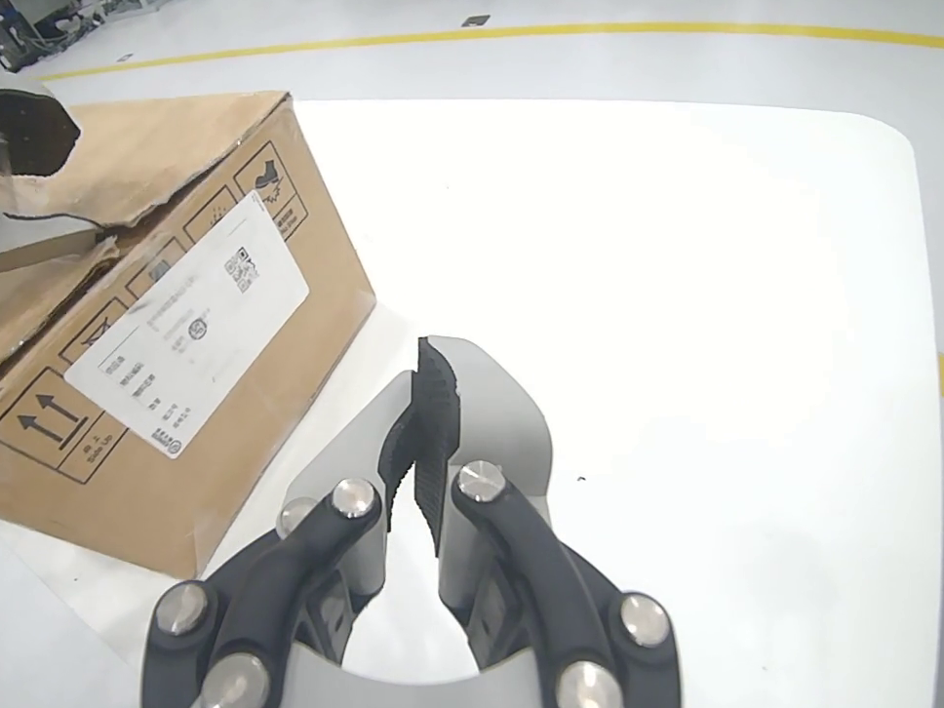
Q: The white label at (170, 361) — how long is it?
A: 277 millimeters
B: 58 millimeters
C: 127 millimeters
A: C: 127 millimeters
